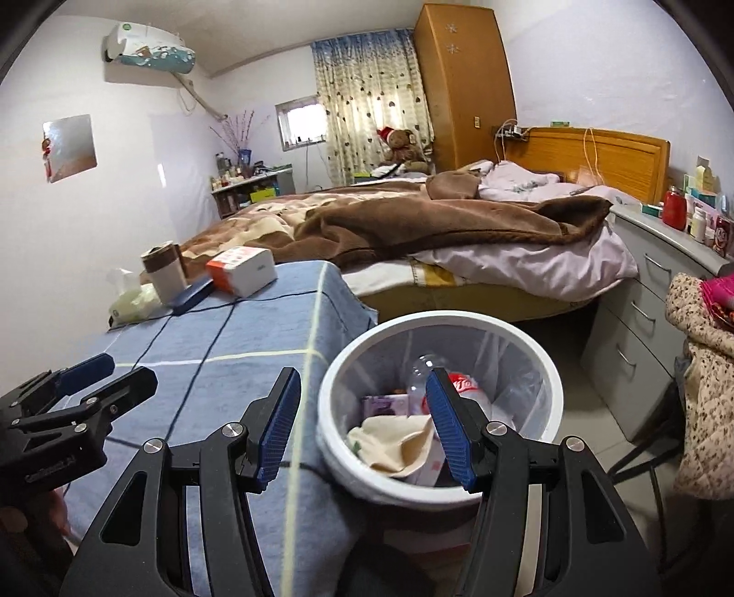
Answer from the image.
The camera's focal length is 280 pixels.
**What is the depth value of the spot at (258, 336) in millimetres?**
375mm

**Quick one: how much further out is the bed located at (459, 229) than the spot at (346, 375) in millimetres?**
360mm

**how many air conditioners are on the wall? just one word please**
one

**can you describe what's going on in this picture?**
a black gripper with blue pads is in front of an open, lined trash bin with some rubbish inside, next to a table covered in a blue cloth. behind it there's an unmade bed with a brown blanket, a tall wooden wardrobe and a patterned curtain by a small window. an air conditioner hangs high on the left wall.

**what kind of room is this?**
it looks like a lived-in bedroom.

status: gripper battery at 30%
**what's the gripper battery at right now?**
it's at 30%

